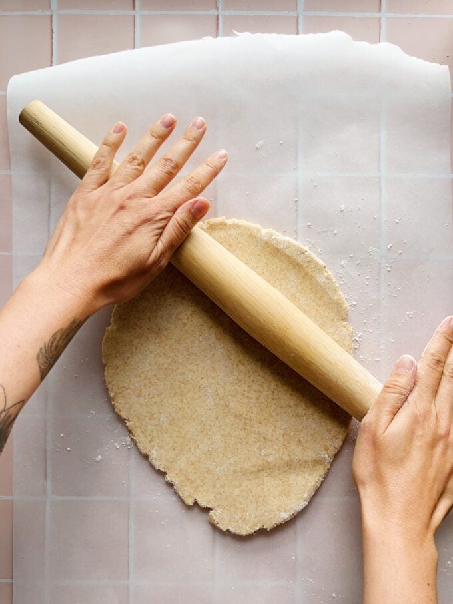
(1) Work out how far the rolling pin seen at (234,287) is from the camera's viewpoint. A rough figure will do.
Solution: Around 70 cm.
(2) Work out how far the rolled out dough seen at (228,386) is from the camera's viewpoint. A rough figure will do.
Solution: Around 74 cm.
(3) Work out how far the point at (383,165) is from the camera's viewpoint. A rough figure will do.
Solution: Around 76 cm.
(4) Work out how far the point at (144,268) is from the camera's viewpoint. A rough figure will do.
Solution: Around 70 cm.
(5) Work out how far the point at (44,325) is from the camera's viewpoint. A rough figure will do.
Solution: Around 68 cm.
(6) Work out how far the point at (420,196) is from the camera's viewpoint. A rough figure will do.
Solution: Around 76 cm.
